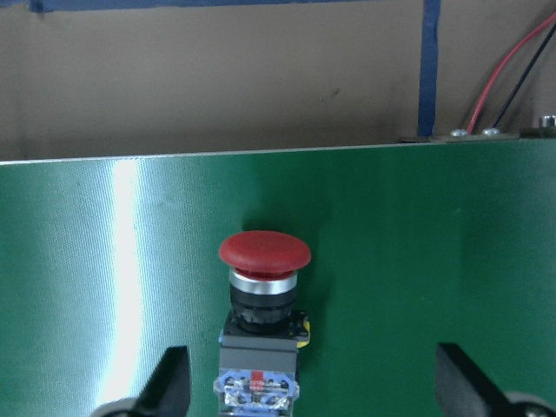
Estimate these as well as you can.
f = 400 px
how long the red button at <263, 254> in real life
Use cm. Roughly is fine.
4 centimetres.
